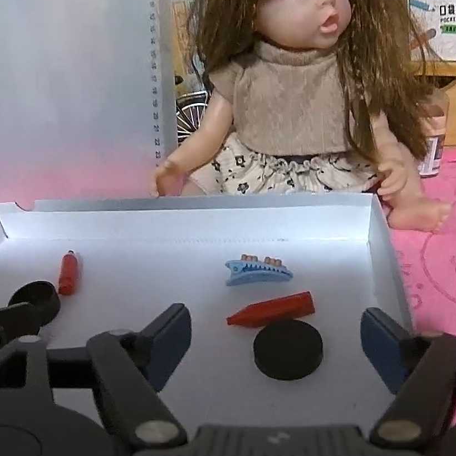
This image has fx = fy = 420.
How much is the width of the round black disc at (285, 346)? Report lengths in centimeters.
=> To grasp the round black disc at (285, 346), the gripper must open about 3.3 centimeters.
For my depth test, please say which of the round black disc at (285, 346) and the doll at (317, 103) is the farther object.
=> Comparing the round black disc at (285, 346) with the doll at (317, 103), the object at greater depth is the doll.
